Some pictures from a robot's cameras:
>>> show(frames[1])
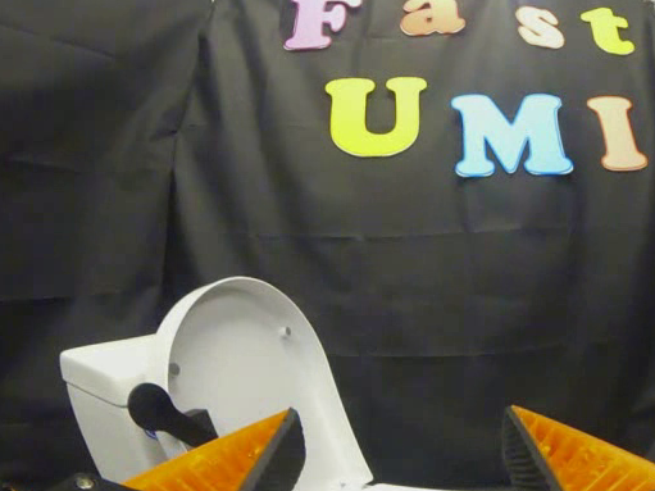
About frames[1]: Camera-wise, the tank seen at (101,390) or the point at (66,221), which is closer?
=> The tank seen at (101,390)
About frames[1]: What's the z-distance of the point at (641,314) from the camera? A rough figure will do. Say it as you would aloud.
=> Ninety-five centimetres
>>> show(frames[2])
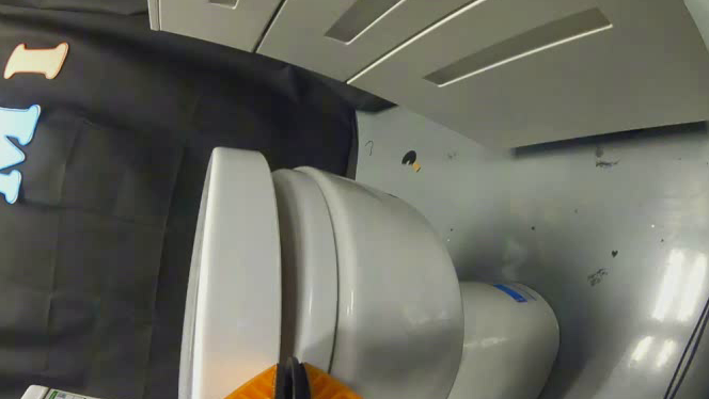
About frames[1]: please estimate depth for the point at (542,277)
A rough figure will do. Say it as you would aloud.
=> One hundred two centimetres
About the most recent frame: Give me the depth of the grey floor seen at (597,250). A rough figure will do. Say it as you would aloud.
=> Forty centimetres
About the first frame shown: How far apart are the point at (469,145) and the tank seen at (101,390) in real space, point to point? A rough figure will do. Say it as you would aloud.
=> One hundred eight centimetres
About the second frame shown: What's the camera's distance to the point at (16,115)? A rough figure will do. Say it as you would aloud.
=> Seventy-two centimetres
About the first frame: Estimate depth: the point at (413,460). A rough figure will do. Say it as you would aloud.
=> One hundred seven centimetres
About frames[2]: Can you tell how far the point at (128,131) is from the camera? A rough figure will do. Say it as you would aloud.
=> Eighty-nine centimetres
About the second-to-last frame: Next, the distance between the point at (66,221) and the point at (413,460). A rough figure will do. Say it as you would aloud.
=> One hundred twenty-three centimetres
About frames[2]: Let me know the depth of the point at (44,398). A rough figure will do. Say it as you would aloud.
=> Thirty centimetres
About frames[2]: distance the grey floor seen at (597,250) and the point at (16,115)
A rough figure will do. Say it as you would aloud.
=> One hundred fifty-three centimetres
